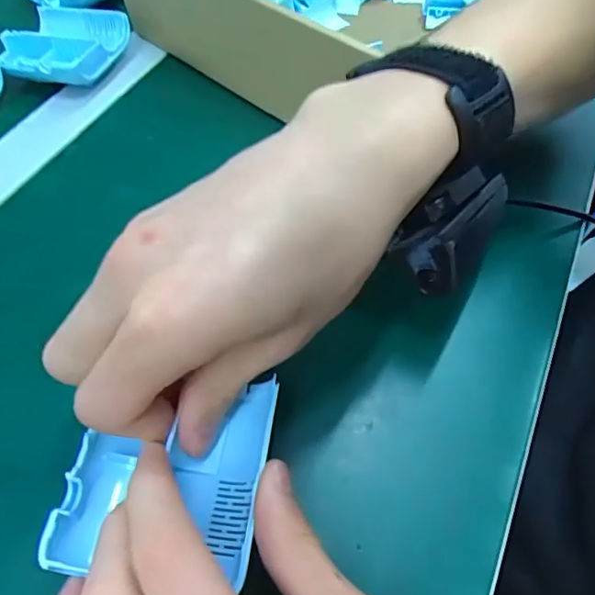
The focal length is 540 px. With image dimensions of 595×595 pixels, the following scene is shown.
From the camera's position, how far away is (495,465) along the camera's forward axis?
23.0 centimetres

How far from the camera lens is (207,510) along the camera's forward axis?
20.4 centimetres

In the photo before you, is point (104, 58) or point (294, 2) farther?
point (294, 2)

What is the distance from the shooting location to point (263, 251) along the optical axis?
6.34 inches

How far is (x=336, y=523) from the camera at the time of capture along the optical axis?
216 mm

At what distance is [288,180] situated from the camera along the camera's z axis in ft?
0.554

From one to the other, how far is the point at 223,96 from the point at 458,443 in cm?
26.2

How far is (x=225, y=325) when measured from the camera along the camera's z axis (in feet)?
0.533

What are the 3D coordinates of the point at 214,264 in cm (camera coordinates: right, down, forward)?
(-2.4, -1.0, 15.9)

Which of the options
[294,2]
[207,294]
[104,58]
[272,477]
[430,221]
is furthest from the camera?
[294,2]

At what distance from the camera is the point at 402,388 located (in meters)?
0.248

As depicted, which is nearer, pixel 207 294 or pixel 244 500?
pixel 207 294

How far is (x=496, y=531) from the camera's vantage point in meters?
0.215

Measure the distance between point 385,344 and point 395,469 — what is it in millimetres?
56

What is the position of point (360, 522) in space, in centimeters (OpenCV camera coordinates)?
(2.5, 8.9, 21.7)

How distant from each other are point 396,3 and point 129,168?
0.254m

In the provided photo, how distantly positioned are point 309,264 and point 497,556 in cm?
13.8

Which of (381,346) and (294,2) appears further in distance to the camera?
(294,2)

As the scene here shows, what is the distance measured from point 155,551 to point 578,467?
189 mm

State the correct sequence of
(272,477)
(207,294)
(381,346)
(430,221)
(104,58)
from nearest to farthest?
(207,294), (272,477), (430,221), (381,346), (104,58)

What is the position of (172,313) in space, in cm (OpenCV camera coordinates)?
(-3.6, 0.5, 15.6)

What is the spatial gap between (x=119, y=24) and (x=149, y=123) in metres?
0.084

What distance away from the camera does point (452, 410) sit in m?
0.243
